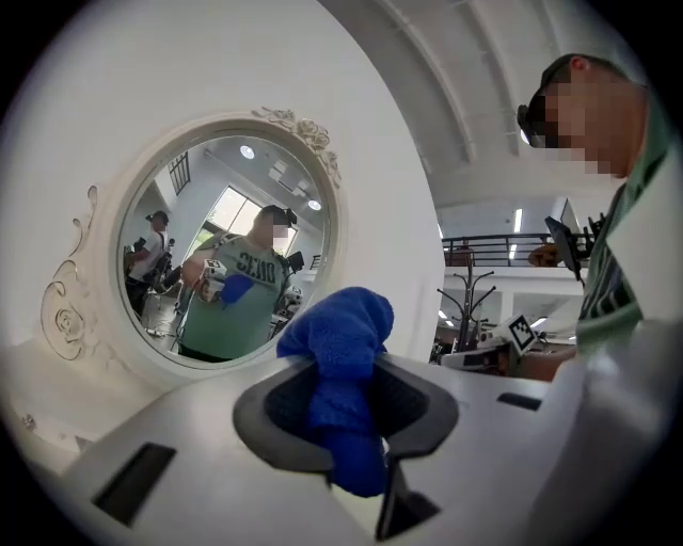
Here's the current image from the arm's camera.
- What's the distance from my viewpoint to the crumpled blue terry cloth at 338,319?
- approx. 96 millimetres
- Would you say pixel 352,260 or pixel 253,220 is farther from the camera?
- pixel 352,260
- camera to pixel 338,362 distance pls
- approx. 84 millimetres
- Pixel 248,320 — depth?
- approx. 334 millimetres
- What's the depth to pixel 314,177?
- approx. 427 millimetres
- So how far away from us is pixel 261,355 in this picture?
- approx. 323 millimetres
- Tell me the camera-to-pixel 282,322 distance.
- approx. 380 millimetres
